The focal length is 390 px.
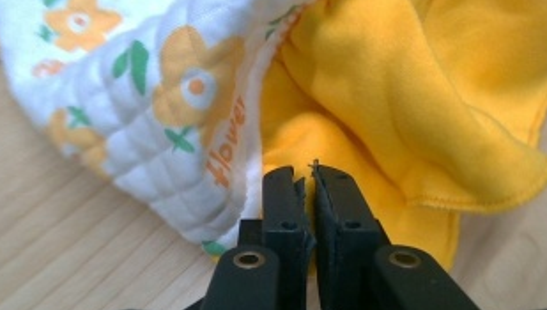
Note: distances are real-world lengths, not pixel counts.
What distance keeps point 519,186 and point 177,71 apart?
0.271 feet

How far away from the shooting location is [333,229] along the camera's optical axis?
2.94 inches

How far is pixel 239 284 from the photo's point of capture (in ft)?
0.204

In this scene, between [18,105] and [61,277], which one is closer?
[61,277]

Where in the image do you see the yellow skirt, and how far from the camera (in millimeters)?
(422, 78), 90 millimeters

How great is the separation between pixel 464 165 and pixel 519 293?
55mm

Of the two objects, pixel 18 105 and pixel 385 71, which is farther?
pixel 18 105

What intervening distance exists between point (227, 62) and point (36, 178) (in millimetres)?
103

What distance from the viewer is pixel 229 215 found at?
9.4cm

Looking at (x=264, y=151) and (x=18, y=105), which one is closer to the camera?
(x=264, y=151)

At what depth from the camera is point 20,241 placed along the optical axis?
129 millimetres

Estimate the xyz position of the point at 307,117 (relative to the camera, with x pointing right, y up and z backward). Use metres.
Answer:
(0.009, 0.010, -0.107)

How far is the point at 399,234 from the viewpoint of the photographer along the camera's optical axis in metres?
0.102

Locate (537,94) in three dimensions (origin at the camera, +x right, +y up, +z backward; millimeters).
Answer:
(88, 20, -130)

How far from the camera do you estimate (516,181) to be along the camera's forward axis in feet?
0.296

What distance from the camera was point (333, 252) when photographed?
7.4cm

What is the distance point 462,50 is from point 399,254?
92mm

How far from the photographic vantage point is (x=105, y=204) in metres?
0.135
